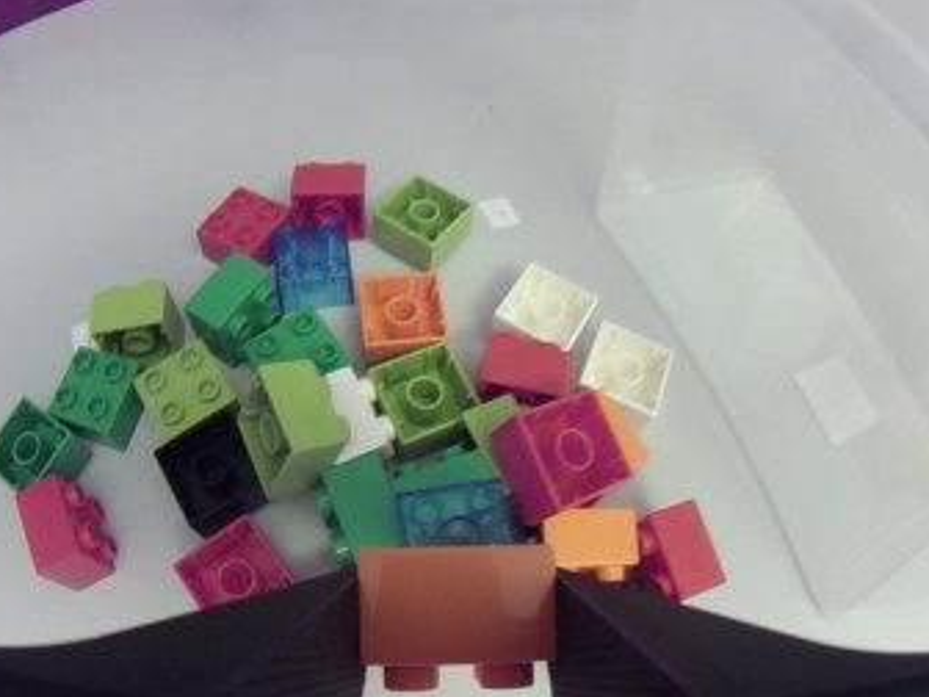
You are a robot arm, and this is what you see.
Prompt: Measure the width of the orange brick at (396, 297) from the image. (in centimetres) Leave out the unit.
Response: 3.4

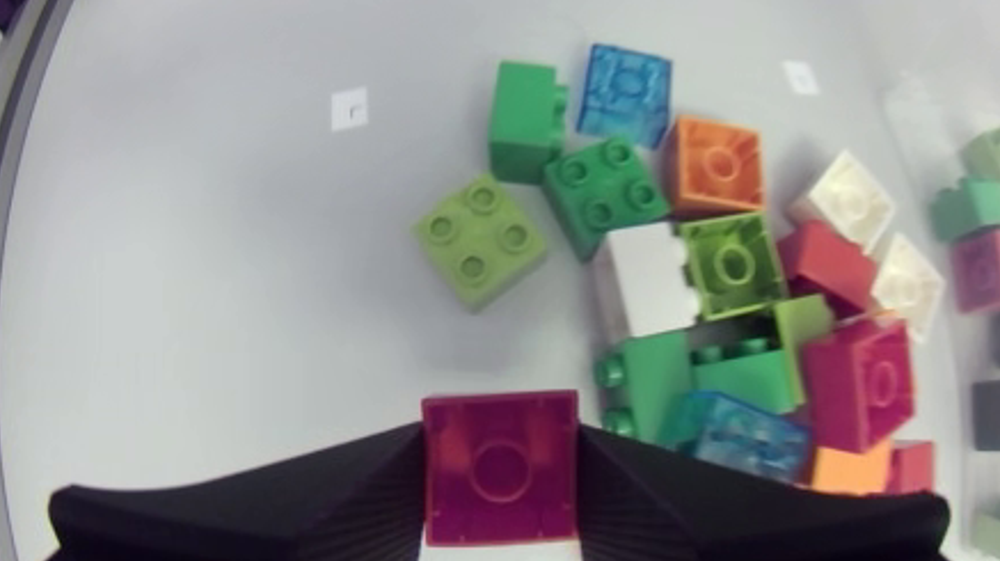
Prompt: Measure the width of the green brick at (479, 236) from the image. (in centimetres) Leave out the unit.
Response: 3.2

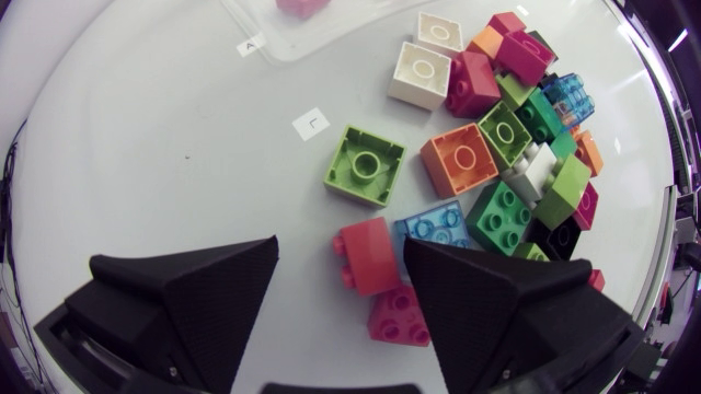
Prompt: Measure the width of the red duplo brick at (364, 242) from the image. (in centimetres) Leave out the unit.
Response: 1.9

